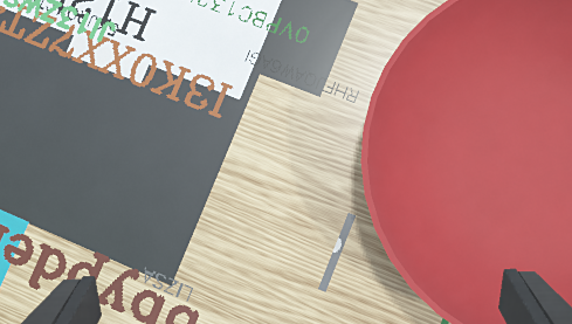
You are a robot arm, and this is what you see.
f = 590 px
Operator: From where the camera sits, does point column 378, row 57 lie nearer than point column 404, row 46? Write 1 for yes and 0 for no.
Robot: 0
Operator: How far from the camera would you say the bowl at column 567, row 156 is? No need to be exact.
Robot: Approximately 307 millimeters.
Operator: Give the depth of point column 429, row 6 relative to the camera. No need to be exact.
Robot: Maybe 329 millimeters.
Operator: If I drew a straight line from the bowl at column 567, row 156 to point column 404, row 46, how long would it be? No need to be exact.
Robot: Close to 109 millimeters.
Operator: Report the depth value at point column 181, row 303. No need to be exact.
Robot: I'd say 327 millimeters.
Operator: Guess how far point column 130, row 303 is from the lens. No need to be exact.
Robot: Depth: 331 millimeters.
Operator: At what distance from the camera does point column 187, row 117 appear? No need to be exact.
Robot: About 339 millimeters from the camera.
